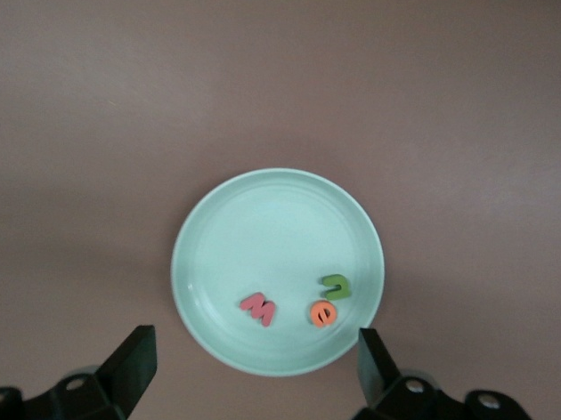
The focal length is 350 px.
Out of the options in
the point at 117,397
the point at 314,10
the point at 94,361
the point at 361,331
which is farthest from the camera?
the point at 94,361

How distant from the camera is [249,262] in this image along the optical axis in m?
0.339

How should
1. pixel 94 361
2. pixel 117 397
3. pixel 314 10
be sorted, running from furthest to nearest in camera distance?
pixel 94 361
pixel 314 10
pixel 117 397

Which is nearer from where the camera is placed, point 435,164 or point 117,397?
point 117,397

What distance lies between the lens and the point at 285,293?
13.51 inches

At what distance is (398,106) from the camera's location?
0.334 meters

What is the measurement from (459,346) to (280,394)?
7.71 inches

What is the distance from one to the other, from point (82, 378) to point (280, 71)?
11.58 inches

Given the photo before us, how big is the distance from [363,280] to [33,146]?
344 millimetres

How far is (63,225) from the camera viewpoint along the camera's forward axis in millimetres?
338

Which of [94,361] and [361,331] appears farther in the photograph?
[94,361]

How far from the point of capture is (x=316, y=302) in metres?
0.344

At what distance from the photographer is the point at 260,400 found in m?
0.360

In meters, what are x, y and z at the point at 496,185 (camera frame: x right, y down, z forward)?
(0.218, -0.025, 0.344)

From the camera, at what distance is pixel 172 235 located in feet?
1.119

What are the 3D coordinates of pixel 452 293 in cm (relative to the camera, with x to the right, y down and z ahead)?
(17.8, 8.6, 35.3)

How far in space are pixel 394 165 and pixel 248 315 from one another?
8.20 inches

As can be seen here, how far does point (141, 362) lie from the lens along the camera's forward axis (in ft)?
0.440

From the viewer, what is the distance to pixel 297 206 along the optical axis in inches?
13.11

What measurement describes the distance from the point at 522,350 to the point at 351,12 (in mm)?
388

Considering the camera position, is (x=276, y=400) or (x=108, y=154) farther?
(x=276, y=400)

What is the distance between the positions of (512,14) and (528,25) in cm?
1.9

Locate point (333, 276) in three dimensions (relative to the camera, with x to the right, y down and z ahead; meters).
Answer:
(0.052, 0.065, 0.339)
